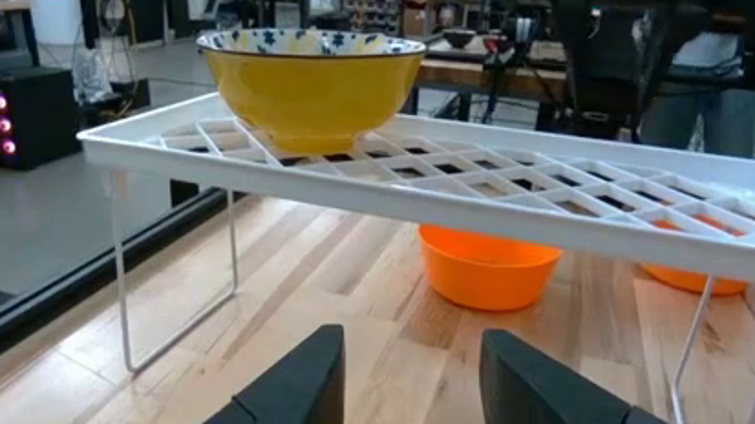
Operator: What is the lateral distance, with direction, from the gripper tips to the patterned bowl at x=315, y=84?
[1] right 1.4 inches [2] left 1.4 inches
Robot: 2
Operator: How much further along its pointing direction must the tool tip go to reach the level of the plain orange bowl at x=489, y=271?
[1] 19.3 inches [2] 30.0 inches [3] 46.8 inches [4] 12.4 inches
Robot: 4
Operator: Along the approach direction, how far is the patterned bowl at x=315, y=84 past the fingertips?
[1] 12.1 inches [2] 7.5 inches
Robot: 2
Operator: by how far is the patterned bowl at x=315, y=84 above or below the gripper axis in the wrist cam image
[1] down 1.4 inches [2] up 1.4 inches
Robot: 2
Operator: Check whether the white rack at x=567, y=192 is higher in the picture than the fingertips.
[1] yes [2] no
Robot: 1
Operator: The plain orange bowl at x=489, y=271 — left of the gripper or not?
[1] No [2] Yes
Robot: 1
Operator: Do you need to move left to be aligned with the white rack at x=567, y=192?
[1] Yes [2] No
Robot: 2
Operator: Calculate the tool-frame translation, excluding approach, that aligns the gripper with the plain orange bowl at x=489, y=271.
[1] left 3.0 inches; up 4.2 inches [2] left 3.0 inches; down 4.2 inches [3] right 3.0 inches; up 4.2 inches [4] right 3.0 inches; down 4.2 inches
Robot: 4
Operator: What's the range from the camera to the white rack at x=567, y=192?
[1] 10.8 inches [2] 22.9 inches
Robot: 1
